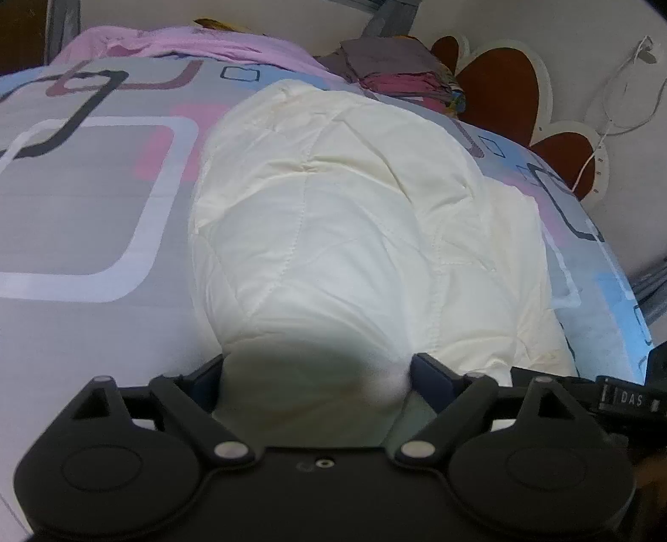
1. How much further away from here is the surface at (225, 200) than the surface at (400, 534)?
Roughly 11.6 centimetres.
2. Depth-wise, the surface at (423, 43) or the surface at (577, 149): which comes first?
The surface at (577, 149).
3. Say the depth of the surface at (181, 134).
Roughly 29.1 centimetres.
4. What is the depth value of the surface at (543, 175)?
Roughly 69.6 centimetres.
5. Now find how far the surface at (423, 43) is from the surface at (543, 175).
Roughly 144.0 centimetres.
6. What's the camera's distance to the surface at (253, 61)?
Roughly 57.5 centimetres.
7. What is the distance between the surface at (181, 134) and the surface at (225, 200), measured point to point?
Roughly 20.9 centimetres.
